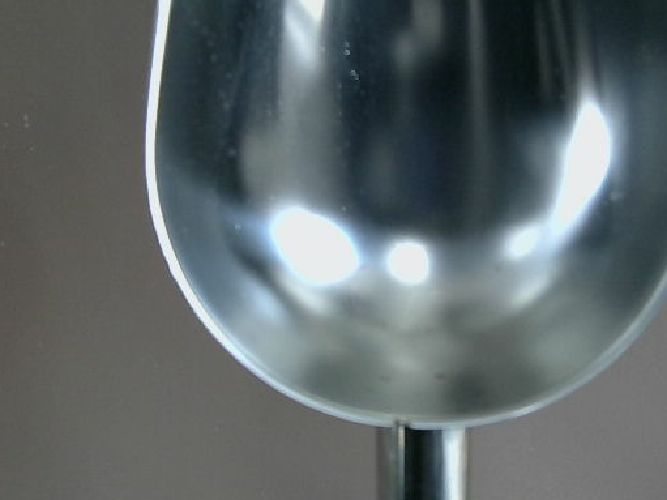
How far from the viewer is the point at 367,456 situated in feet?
0.970

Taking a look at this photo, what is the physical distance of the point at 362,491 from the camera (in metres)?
0.301

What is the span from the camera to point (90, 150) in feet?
0.898

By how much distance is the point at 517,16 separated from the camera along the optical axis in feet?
0.399

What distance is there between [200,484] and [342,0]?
265mm

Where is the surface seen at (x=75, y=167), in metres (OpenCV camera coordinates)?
(-0.115, -0.037, 0.276)

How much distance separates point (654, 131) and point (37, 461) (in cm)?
32.4

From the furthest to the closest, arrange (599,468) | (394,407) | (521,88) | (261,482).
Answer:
(261,482)
(599,468)
(521,88)
(394,407)

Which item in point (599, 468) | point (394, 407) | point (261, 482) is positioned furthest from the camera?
point (261, 482)

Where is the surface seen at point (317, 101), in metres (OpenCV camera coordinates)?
(-0.003, -0.030, 0.124)

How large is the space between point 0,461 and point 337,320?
0.284 meters

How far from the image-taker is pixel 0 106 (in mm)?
273

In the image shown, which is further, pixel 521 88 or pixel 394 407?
pixel 521 88

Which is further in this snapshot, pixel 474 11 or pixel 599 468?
pixel 599 468

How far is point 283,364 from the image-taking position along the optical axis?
4.45 inches

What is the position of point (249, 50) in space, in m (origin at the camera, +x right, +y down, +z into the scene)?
(-0.017, -0.040, 0.123)

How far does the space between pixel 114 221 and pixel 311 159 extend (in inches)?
7.23

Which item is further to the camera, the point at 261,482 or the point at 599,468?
the point at 261,482

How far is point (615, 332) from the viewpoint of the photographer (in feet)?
0.388

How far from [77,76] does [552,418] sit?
264 mm

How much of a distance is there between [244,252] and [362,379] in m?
0.035

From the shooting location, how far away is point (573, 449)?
283 mm

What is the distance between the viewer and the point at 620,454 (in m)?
0.281
